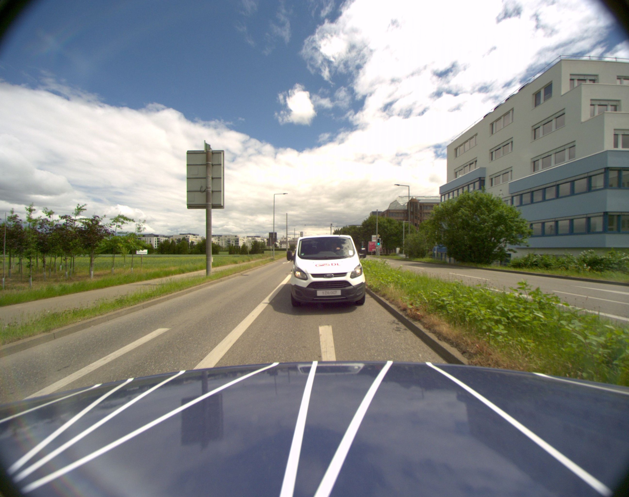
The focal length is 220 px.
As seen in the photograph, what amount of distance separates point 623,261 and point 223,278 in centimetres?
2378

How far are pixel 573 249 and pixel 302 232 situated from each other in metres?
47.4

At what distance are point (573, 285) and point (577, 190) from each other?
82.5 feet

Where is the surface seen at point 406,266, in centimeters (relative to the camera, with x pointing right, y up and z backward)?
(799, -134, -1944)

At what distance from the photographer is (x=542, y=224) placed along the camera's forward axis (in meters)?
23.3

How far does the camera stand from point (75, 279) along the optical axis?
55.8ft

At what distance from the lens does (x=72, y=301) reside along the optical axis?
9.82 metres

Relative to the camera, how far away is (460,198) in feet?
57.7

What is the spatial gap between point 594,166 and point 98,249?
144ft

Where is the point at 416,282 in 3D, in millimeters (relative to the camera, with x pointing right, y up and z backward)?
(3358, -1058, -7383)

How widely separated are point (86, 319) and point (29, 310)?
6.42 meters

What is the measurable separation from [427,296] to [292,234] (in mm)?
54053

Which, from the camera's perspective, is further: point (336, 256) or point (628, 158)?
point (628, 158)

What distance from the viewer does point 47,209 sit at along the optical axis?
749 inches

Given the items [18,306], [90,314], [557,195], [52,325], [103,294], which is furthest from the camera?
[557,195]

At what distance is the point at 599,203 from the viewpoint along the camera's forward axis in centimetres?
1863

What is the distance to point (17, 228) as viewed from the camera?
16508 mm

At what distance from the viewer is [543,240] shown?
23198 mm

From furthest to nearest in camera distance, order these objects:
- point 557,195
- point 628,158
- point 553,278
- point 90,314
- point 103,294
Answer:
1. point 557,195
2. point 628,158
3. point 103,294
4. point 553,278
5. point 90,314

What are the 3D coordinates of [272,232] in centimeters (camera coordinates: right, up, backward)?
(-662, 290, -3415)

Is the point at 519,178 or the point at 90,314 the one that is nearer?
the point at 90,314

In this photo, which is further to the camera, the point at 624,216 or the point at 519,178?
the point at 519,178

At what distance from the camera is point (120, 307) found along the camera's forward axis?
19.8ft
